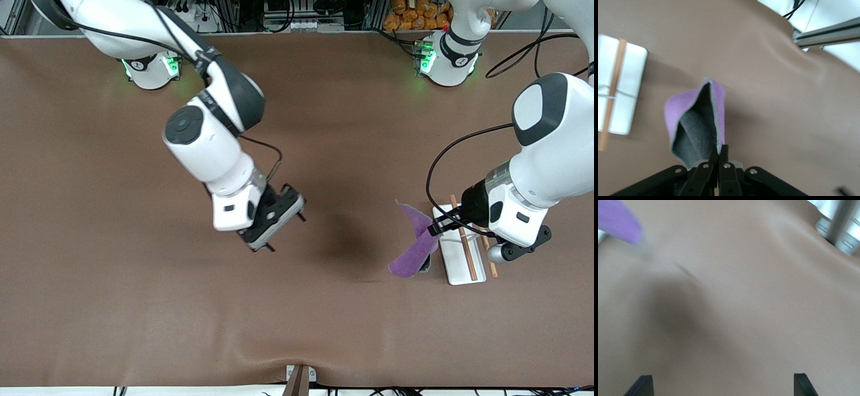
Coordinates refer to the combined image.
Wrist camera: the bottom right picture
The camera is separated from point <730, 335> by 451 mm.
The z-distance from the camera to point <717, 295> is 478 mm.
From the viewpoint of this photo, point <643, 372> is 462 mm away.
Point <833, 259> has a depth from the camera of 448 mm.
